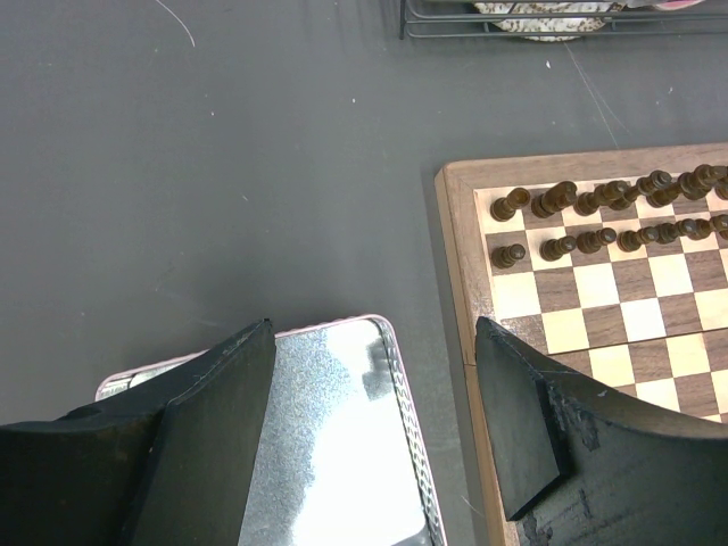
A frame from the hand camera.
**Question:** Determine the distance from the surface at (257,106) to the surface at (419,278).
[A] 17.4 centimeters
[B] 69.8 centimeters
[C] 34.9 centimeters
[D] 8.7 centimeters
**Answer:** [A] 17.4 centimeters

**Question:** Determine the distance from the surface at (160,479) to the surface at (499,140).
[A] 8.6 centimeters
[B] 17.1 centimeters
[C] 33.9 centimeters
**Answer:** [C] 33.9 centimeters

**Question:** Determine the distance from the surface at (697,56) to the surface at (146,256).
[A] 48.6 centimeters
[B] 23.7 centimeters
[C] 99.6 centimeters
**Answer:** [A] 48.6 centimeters

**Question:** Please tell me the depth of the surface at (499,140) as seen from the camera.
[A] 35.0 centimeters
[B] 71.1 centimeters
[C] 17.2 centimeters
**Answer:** [A] 35.0 centimeters

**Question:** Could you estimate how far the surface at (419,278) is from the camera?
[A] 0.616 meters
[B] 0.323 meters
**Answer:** [B] 0.323 meters

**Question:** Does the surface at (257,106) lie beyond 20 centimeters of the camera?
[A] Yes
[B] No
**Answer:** [A] Yes

